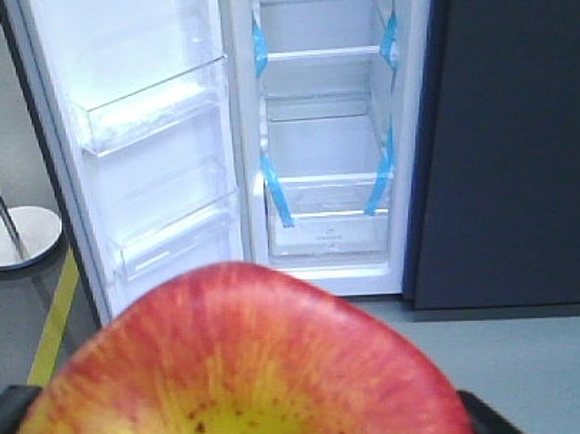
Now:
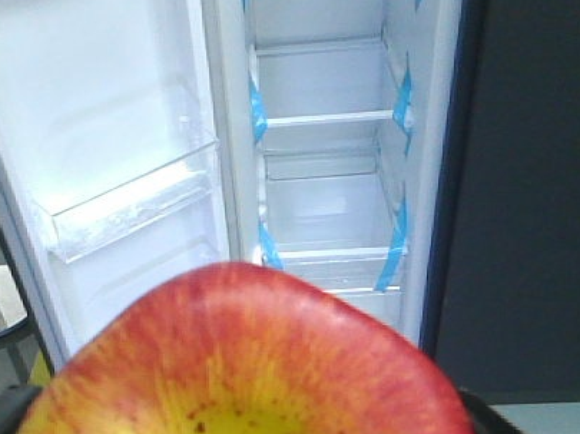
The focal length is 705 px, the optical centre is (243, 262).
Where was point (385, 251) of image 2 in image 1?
[374, 176]
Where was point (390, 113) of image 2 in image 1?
[377, 48]
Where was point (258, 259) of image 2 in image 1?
[260, 184]
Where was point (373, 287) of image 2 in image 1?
[363, 210]
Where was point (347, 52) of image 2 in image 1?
[341, 0]
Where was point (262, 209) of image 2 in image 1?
[264, 141]
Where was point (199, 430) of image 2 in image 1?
moved
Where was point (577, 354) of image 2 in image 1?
[545, 270]
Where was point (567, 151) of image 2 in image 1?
[531, 74]
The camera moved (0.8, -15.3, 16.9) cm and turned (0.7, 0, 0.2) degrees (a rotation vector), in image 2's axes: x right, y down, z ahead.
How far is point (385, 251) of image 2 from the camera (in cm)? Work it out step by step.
In image 1: (374, 176)
Lens distortion: small
Corrected for the turn = (374, 176) rotated by (-0.7, 0, -0.2) degrees = (374, 184)
Shift in y = 184 - 251 = -67 px
Pixels from centre = 184 - 262 = -78 px
Depth = (focal length × move down - pixels from centre × move ahead) / shift = (705 × (-15.3) - (-78) × 16.9) / (-67) = (-10786.5 - (-1318.2)) / (-67) = -9468.3 / (-67) = 141.3 cm
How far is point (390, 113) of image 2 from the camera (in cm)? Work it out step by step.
In image 1: (377, 48)
Lens distortion: small
Corrected for the turn = (377, 48) rotated by (-0.7, 0, -0.2) degrees = (376, 57)
Shift in y = 57 - 113 = -56 px
Pixels from centre = 57 - 262 = -205 px
Depth = (focal length × move down - pixels from centre × move ahead) / shift = (705 × (-15.3) - (-205) × 16.9) / (-56) = (-10786.5 - (-3464.5)) / (-56) = -7322 / (-56) = 130.8 cm
